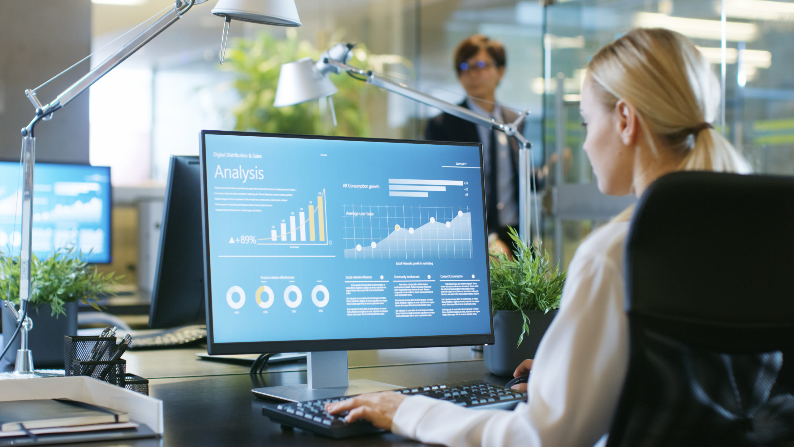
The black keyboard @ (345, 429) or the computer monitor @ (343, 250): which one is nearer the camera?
the black keyboard

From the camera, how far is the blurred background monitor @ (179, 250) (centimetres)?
I'd say 227.1 centimetres.

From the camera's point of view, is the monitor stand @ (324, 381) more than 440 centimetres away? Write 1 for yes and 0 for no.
0

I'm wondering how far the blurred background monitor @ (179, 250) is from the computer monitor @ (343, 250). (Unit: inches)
Straight line: 19.6 inches.

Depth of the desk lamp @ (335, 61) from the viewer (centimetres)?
It's roughly 255.1 centimetres from the lens.

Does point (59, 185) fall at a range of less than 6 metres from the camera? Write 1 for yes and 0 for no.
1

